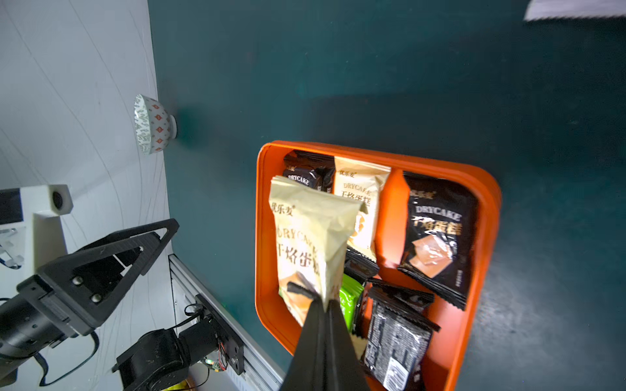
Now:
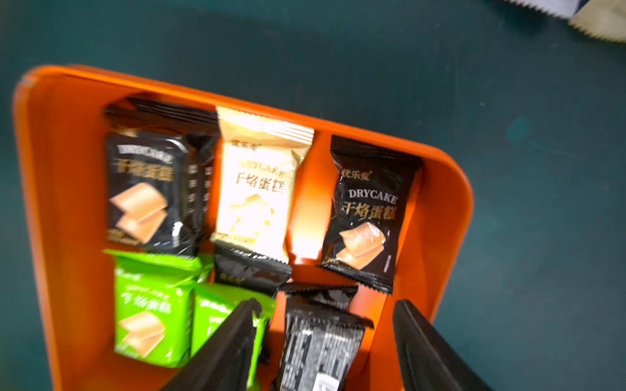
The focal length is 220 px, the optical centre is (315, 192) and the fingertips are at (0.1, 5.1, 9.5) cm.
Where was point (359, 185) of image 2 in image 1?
[425, 202]
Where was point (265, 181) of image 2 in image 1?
[358, 197]
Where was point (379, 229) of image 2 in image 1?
[445, 242]
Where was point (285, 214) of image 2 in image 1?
[372, 222]
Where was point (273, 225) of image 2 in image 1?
[364, 229]
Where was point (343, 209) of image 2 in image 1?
[412, 221]
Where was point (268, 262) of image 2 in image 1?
[362, 258]
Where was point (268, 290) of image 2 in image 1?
[360, 278]
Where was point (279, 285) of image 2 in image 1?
[368, 277]
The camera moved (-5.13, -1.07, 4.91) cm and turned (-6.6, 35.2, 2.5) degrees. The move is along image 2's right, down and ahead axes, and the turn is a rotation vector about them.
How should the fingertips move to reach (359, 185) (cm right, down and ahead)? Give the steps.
Match in image 1: (425, 202)
Lens distortion: small
With the camera's turn undone = (425, 202) rotated by (6.6, -35.2, -2.5) degrees = (281, 175)
Parallax in x = 281 − 359 = -78 px
Pixels from centre = 281 − 315 = -34 px
Depth = (focal length × move right − pixels from centre × move ahead) ÷ parallax = (220 × (-5.13) − (-34) × 4.91) ÷ (-78) = (-1128.6 − (-166.94)) ÷ (-78) = -961.66 ÷ (-78) = 12.3 cm
Right of the camera = (x − centre x) × depth ÷ focal length = (359 − 315) × 12.3 ÷ 220 = 2.5 cm
Down from the camera = (y − centre y) × depth ÷ focal length = (185 − 192) × 12.3 ÷ 220 = -0.4 cm
Offset = (right, down, depth) − fingertips = (2.5, -0.4, 12.3) − (0.1, 5.1, 9.5) = (2.4, -5.5, 2.8) cm
Is that point where the fingertips would close? no
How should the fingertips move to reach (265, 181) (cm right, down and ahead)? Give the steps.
Match in image 1: (358, 197)
Lens distortion: small
With the camera's turn undone = (358, 197) rotated by (6.6, -35.2, -2.5) degrees = (216, 171)
Parallax in x = 216 − 265 = -49 px
Pixels from centre = 216 − 315 = -99 px
Depth = (focal length × move right − pixels from centre × move ahead) ÷ parallax = (220 × (-5.13) − (-99) × 4.91) ÷ (-49) = (-1128.6 − (-486.09)) ÷ (-49) = -642.51 ÷ (-49) = 13.1 cm
Right of the camera = (x − centre x) × depth ÷ focal length = (265 − 315) × 13.1 ÷ 220 = -3.0 cm
Down from the camera = (y − centre y) × depth ÷ focal length = (181 − 192) × 13.1 ÷ 220 = -0.7 cm
Offset = (right, down, depth) − fingertips = (-3.0, -0.7, 13.1) − (0.1, 5.1, 9.5) = (-3.1, -5.8, 3.6) cm
Is that point where the fingertips would close? no
